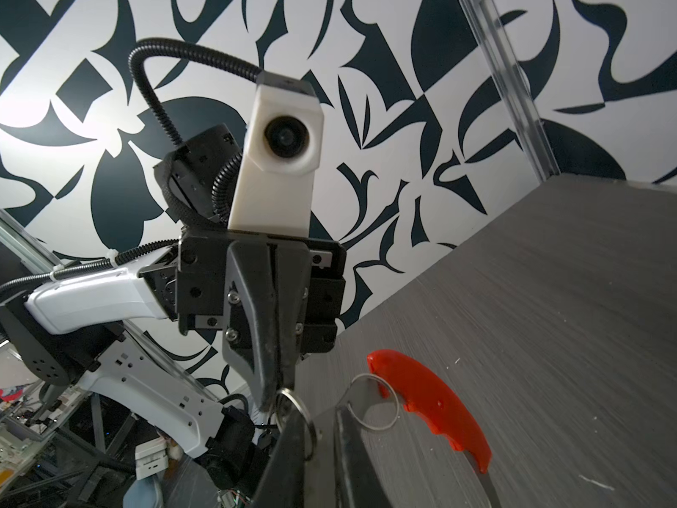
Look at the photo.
the surface at [168, 424] distance from viewpoint (mm)	398
the surface at [114, 301]/the surface at [340, 179] farther from lens	surface at [340, 179]
the surface at [457, 492] depth (mm)	319
